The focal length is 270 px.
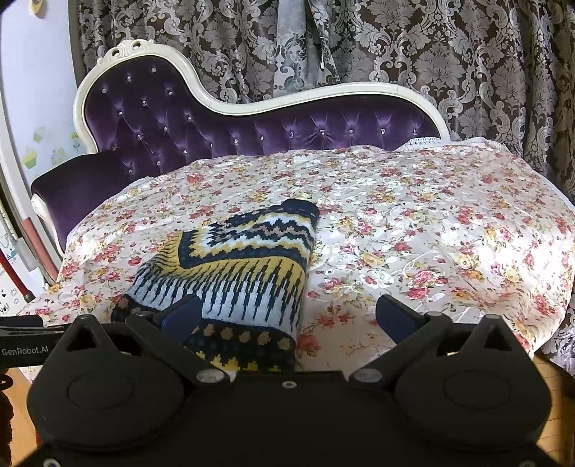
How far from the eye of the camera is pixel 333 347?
21.9cm

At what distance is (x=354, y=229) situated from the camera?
38.1cm

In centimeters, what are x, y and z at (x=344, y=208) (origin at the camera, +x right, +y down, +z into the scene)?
(8.9, -4.8, 44.5)

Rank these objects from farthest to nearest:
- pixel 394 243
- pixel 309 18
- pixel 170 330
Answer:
pixel 309 18 → pixel 394 243 → pixel 170 330

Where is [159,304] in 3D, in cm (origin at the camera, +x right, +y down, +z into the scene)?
(-12.7, 6.6, 23.2)

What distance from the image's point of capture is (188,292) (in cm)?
24.1

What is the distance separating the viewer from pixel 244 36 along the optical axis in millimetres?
666

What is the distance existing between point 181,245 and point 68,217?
1.821 ft

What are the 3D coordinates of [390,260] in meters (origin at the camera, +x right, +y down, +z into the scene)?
(0.125, 0.031, 0.323)

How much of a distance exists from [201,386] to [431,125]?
2.752 ft

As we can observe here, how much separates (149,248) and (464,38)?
0.913 metres

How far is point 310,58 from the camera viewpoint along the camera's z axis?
0.661 m

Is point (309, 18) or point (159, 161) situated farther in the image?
point (159, 161)

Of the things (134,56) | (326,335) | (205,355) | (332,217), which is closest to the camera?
(205,355)

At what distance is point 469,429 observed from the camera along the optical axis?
0.108 feet

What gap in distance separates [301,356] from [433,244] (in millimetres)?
248

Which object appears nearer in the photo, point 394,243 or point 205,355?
point 205,355

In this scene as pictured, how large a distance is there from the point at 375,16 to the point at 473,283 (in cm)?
71.0

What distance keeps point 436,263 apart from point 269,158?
1.805 feet

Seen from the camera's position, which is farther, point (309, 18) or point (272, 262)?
point (309, 18)

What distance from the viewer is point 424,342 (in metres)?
0.069

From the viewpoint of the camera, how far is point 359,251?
13.46 inches

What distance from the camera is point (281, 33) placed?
0.600m
